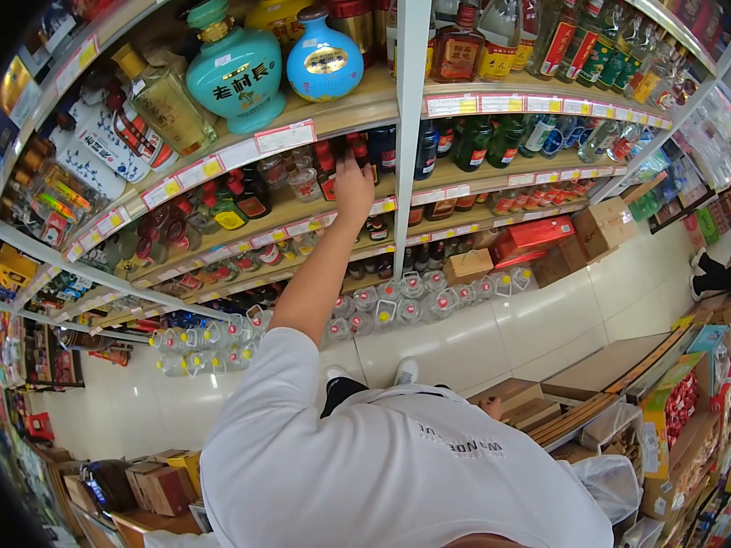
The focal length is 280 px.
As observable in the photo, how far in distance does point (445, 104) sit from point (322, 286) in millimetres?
351

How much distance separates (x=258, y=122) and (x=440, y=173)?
0.465 meters

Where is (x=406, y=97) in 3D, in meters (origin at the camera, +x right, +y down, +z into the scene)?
(0.053, -0.252, 0.340)

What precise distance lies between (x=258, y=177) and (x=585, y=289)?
2051 mm

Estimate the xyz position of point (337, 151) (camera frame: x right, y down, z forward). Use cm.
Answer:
(-6.4, -26.3, 56.7)

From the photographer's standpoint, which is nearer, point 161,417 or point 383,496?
point 383,496

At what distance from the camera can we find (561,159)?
2.163 ft

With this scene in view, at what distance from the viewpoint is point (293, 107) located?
0.381m

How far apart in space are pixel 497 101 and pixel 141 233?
908mm

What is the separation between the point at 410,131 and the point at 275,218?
1.298 feet

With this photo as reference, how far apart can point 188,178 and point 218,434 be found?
15.61 inches

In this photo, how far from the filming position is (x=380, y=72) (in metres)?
0.388

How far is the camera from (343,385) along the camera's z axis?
939mm

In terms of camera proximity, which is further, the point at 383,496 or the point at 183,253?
the point at 183,253

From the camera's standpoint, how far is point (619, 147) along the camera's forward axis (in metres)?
0.587

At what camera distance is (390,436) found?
228 millimetres

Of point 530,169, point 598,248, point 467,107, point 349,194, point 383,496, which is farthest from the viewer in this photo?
point 598,248

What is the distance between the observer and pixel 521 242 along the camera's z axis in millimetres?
1022

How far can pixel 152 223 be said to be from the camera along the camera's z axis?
599 mm

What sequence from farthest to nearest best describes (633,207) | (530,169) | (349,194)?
(633,207) → (530,169) → (349,194)

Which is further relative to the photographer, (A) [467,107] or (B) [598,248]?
(B) [598,248]

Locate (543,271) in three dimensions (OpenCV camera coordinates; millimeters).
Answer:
(1039, -15, 1409)

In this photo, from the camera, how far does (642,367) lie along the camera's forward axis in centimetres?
66.6
